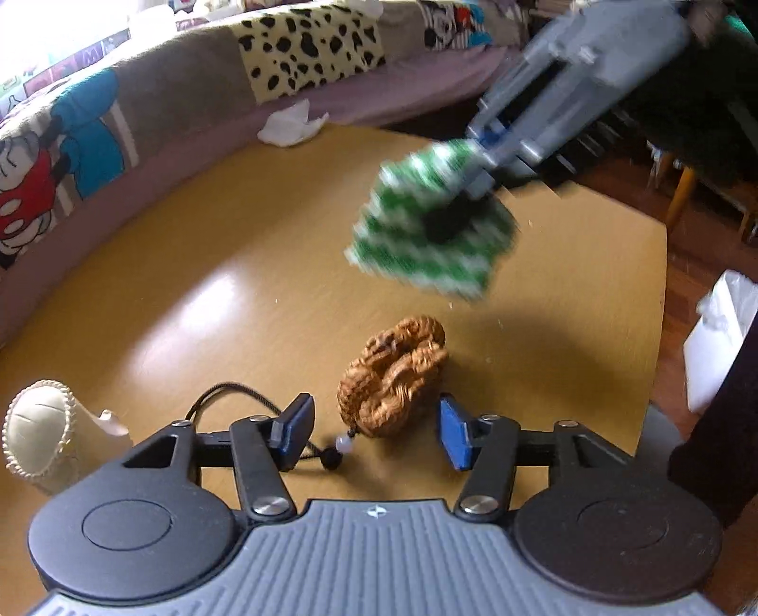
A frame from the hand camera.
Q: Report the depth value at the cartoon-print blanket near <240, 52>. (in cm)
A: 33.7
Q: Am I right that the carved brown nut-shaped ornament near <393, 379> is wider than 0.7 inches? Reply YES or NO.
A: YES
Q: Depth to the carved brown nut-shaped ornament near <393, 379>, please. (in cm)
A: 14.4
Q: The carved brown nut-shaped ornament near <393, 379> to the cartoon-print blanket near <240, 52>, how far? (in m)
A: 0.449
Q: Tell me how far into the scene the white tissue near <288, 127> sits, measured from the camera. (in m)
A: 0.392
